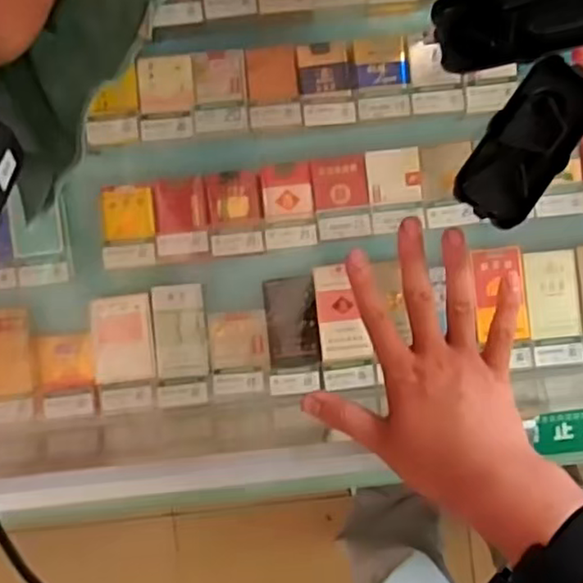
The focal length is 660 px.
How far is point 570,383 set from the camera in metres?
0.698

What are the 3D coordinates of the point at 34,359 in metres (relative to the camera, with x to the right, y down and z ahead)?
(-0.276, 0.073, 0.723)

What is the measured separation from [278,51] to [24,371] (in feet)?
1.430

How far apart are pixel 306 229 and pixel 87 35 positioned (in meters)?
0.309

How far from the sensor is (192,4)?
26.50 inches

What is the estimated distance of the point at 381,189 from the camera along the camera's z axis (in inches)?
26.73

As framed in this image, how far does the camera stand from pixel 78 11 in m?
0.434

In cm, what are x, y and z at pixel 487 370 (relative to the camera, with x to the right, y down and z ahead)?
(12.7, 5.1, 41.9)

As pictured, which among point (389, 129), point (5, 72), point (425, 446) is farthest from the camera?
point (389, 129)

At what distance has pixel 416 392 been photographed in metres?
0.405

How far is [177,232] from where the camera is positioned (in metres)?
0.692

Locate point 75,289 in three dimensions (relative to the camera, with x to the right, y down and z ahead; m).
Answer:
(-0.231, -0.002, 0.718)

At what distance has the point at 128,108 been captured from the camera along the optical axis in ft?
2.224

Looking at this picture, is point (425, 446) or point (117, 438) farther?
point (117, 438)

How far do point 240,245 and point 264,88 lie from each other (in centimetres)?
16.5

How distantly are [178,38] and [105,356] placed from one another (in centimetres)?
34.5

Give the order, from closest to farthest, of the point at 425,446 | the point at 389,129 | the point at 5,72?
the point at 425,446
the point at 5,72
the point at 389,129

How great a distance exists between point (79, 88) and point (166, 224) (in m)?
0.266

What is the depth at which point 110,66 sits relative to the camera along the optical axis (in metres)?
0.438

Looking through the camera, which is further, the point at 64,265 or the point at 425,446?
the point at 64,265

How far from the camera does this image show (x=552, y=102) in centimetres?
40.7

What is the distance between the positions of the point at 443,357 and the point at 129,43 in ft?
0.961
